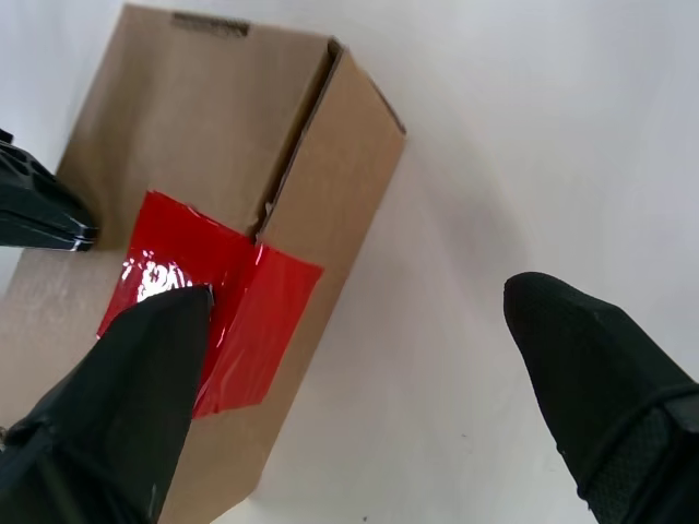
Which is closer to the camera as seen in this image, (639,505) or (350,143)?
(639,505)

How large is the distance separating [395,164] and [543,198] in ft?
0.164

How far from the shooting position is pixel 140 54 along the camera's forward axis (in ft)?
0.444

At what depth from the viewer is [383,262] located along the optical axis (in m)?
0.149

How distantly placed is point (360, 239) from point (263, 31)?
0.071m

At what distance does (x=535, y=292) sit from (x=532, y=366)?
1.5 cm

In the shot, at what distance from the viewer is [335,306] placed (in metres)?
0.155

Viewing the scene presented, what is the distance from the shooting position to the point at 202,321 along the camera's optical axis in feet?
0.302

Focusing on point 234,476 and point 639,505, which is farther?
point 234,476

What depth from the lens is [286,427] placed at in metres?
0.159

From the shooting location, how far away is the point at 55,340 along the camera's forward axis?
0.133m

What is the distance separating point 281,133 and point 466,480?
113 millimetres

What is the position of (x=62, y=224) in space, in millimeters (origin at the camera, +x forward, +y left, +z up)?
(126, 81, 10)

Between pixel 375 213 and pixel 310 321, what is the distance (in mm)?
45

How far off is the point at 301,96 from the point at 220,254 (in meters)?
0.043

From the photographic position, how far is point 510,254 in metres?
0.134

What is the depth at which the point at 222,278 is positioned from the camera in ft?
0.348

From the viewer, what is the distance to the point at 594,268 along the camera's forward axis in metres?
0.124

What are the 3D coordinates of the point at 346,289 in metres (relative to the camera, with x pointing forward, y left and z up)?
(0.154, -0.002, -0.011)

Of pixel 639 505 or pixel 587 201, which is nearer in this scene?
pixel 639 505

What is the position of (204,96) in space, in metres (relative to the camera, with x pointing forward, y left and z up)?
(0.119, 0.038, 0.045)
